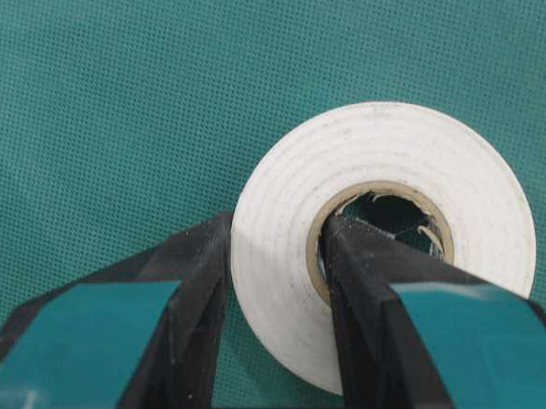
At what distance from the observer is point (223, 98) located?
0.554ft

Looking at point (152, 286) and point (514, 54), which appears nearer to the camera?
point (152, 286)

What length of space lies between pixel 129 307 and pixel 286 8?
10.6cm

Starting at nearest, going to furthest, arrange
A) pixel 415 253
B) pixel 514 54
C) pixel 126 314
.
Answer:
pixel 126 314
pixel 415 253
pixel 514 54

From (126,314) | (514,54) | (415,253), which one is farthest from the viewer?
(514,54)

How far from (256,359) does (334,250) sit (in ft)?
0.176

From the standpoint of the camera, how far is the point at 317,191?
141 millimetres

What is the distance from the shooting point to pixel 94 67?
0.562 ft

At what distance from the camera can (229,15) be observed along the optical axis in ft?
0.548

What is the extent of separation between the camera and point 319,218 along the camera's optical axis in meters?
0.141

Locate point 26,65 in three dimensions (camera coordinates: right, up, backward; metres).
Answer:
(-0.072, 0.041, -0.173)

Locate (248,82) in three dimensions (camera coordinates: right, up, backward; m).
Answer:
(-0.007, 0.034, -0.168)

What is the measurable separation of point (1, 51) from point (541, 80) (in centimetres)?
15.2

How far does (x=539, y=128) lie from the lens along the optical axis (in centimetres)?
16.2

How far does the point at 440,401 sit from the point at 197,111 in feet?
0.395

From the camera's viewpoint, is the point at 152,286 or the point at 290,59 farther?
the point at 290,59

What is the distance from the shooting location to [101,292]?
3.73 inches

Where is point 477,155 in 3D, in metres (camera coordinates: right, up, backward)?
(0.047, 0.011, -0.138)

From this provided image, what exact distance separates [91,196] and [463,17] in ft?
0.378

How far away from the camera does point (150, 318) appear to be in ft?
0.286

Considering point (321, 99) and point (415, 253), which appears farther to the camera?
point (321, 99)

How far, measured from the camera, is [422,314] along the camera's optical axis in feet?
0.273
